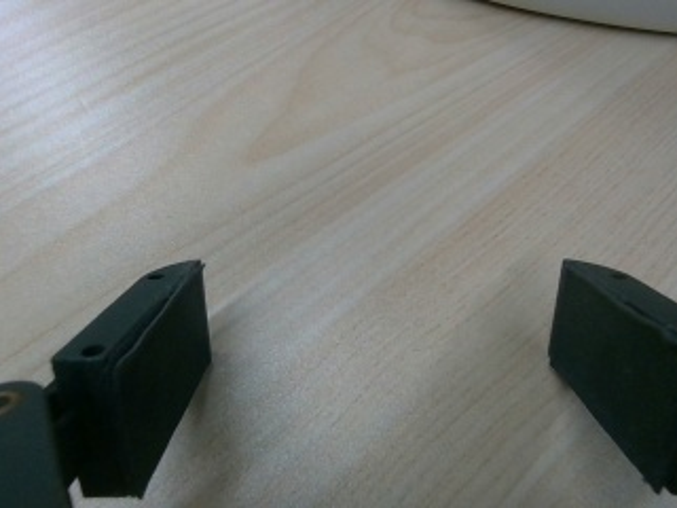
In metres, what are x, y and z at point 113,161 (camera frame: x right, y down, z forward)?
(-0.064, -0.026, 0.130)

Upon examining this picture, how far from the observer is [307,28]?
0.525 ft

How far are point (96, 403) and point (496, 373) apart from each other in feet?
0.256

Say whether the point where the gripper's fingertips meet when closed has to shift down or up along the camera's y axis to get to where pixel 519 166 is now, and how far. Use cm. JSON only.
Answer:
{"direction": "up", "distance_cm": 3.3}

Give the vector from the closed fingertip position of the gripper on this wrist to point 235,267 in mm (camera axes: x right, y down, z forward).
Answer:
(-36, -4, 0)

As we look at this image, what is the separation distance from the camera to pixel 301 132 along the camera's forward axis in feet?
0.445

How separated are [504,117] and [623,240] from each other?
0.163 feet

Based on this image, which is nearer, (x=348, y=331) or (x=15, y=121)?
(x=348, y=331)

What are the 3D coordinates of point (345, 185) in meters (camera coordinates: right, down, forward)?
(0.002, -0.019, 0.126)

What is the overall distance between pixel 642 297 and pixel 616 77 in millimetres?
110

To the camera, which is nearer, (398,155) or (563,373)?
(563,373)

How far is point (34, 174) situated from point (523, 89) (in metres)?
0.148

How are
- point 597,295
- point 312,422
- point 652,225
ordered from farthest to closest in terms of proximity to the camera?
1. point 652,225
2. point 312,422
3. point 597,295

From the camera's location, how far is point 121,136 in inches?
5.31

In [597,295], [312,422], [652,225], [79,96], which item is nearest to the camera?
[597,295]

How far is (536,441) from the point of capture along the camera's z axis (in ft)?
0.307

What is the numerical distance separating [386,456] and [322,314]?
33 millimetres

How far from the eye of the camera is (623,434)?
7.1 cm

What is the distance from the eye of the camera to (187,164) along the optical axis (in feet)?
0.426

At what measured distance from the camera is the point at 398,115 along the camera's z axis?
0.457 ft

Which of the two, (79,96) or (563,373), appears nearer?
(563,373)

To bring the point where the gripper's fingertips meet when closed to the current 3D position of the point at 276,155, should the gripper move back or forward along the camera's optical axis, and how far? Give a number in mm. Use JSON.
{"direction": "forward", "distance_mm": 18}

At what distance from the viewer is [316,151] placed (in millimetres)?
132

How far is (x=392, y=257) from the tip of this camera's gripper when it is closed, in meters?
0.007

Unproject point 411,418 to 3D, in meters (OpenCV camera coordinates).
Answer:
(0.015, 0.034, 0.096)

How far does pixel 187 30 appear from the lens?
0.159m

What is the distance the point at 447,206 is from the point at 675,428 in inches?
2.89
